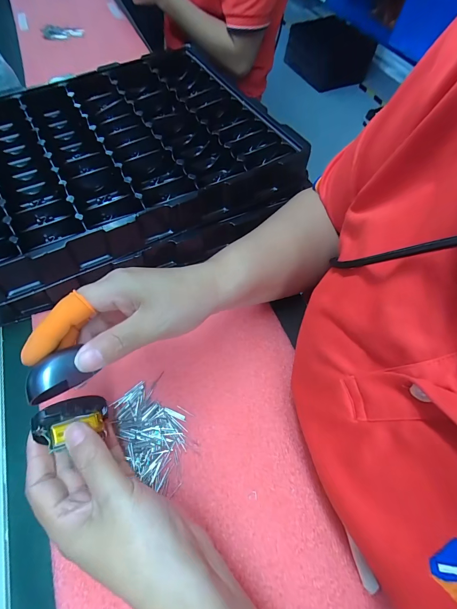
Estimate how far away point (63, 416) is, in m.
0.220
